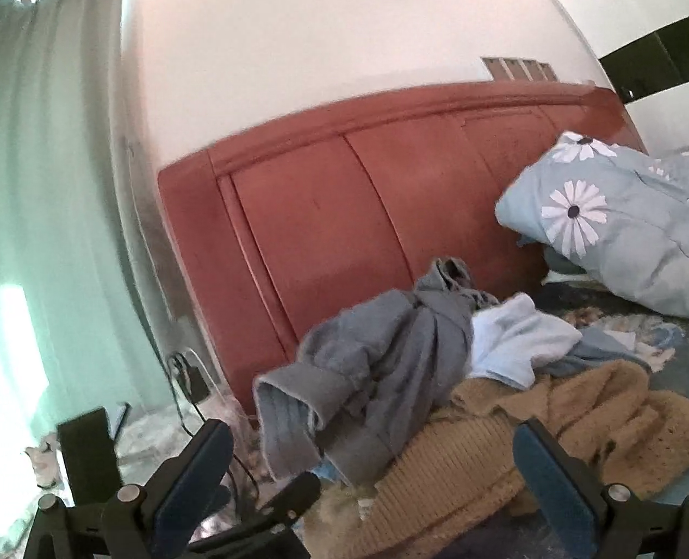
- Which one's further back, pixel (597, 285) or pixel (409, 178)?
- Farther: pixel (409, 178)
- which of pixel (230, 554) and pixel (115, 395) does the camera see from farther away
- Pixel (115, 395) is the farther one.
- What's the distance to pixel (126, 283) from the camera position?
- It's 73.9 centimetres away.
